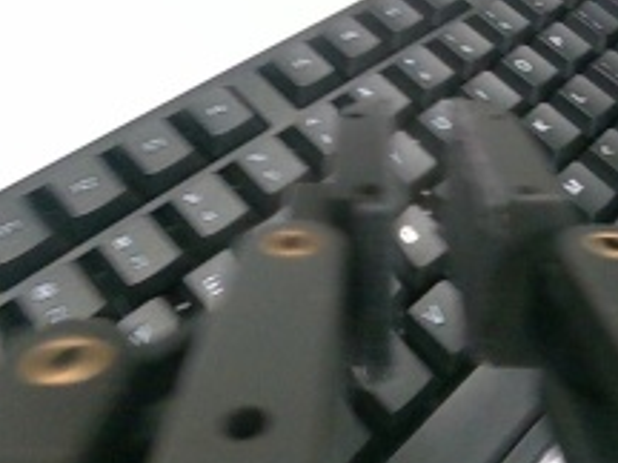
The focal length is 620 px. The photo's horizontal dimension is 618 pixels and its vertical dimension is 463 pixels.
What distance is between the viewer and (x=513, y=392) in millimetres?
133

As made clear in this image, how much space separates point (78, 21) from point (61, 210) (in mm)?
90

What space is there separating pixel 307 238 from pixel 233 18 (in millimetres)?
159

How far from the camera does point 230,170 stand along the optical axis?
158 millimetres

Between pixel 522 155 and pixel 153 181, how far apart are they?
0.093 m

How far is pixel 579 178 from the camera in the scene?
162 millimetres

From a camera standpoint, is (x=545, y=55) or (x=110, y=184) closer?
(x=110, y=184)

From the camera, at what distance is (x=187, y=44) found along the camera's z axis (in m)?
0.207

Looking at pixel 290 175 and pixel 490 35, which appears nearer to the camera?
pixel 290 175

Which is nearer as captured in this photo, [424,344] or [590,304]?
[590,304]

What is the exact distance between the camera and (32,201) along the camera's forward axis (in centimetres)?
15.0

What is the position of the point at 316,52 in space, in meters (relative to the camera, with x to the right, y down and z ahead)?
(0.003, -0.052, 0.181)

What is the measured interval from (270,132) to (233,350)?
0.110 m

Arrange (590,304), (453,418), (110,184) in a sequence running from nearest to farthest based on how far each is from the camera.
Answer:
(590,304) → (453,418) → (110,184)

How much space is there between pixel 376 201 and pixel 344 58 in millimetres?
104

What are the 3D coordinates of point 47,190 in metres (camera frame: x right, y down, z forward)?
(-0.060, -0.010, 0.151)

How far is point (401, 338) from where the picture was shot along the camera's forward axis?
140 millimetres

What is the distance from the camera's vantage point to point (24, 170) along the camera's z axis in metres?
0.176

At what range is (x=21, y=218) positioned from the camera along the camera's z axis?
0.478ft

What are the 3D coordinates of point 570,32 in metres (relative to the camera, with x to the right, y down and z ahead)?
(0.085, -0.064, 0.191)

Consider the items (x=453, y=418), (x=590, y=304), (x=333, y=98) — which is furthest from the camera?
(x=333, y=98)

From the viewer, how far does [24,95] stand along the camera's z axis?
0.190 m

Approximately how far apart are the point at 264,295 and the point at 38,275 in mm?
88
